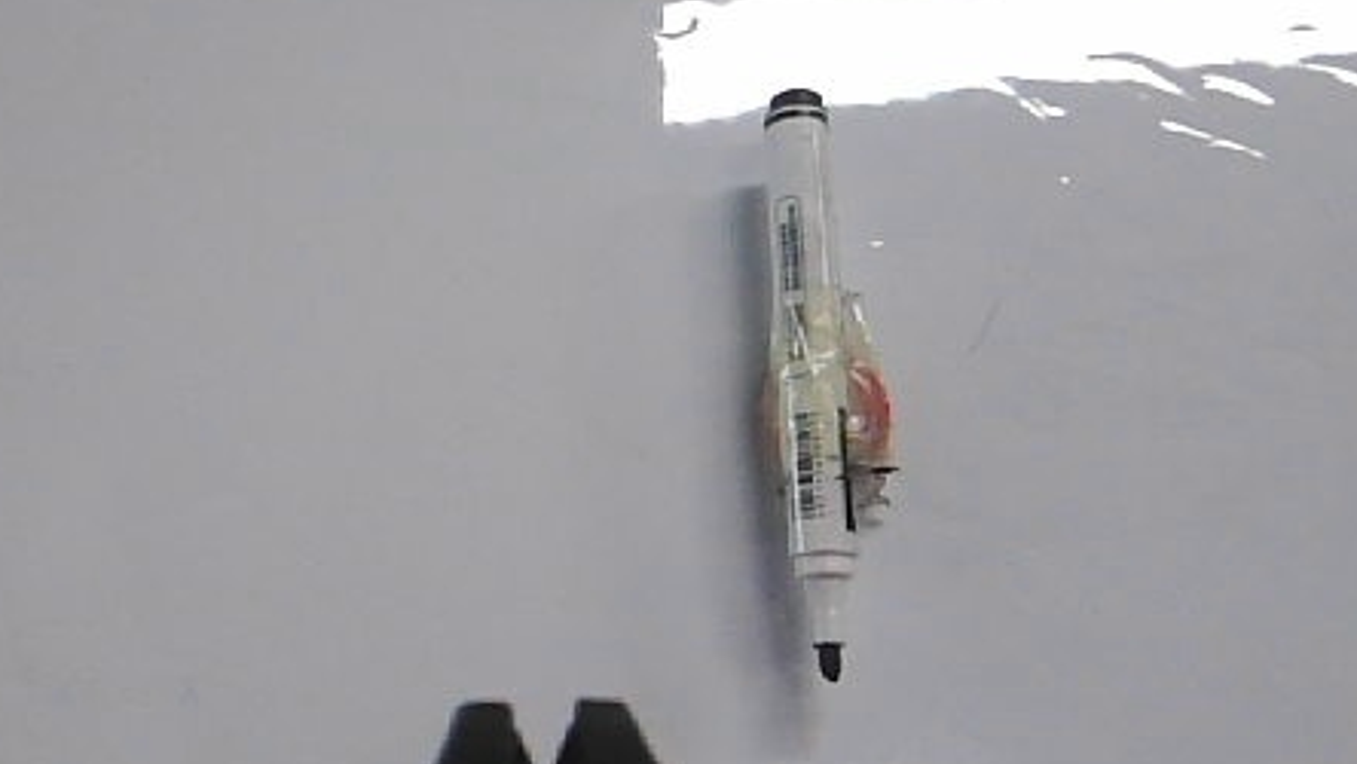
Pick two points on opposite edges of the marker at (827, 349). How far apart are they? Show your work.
Actual size ≈ 13.1 cm
Opposite edges: (815, 92), (843, 656)
Size in the image = √((843 - 815)² + (656 - 92)²) = 565 px
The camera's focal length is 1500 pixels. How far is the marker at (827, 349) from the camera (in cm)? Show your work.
Distance from the camera = focal length × actual size / size in the image = 1500 × 13.1 / 565 = 34.8 cm
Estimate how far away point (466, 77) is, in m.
0.384
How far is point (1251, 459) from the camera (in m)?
0.348
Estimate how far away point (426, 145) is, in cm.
37.7
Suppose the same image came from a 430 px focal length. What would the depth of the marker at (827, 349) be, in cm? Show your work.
Distance from the camera = focal length × actual size / size in the image = 430 × 13.1 / 565 = 10.0 cm
